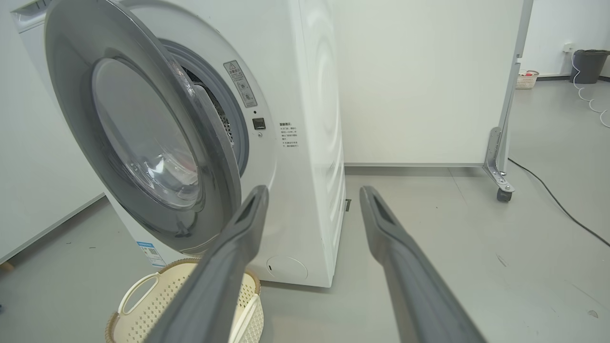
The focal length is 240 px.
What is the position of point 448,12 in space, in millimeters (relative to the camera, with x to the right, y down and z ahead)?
(414, -453, 657)

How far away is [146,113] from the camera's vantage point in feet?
1.569

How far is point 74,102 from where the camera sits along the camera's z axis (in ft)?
1.397

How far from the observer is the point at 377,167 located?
108.4 centimetres

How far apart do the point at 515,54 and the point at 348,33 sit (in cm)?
50.1

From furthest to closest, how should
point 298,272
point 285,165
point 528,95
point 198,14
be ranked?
point 528,95
point 298,272
point 285,165
point 198,14

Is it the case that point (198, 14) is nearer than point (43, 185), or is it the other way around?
point (198, 14)

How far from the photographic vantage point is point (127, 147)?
492 millimetres

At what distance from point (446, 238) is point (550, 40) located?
2.207 m

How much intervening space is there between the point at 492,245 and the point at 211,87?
794mm

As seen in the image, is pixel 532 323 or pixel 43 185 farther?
pixel 43 185

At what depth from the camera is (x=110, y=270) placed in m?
0.727

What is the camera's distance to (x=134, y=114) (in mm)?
472

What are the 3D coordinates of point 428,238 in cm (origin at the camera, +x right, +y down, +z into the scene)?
(36.4, 20.1, 68.5)

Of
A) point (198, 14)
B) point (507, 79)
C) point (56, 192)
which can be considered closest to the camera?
point (198, 14)

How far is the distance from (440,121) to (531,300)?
57.3 cm

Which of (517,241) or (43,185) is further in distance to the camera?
(43,185)

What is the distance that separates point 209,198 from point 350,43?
686mm

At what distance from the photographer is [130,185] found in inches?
19.31

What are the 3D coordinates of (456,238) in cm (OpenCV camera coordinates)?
(44.3, 19.8, 67.5)

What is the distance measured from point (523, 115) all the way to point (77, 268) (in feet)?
7.421

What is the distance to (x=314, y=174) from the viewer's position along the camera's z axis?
41.0 cm

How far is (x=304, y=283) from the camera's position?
0.563 m
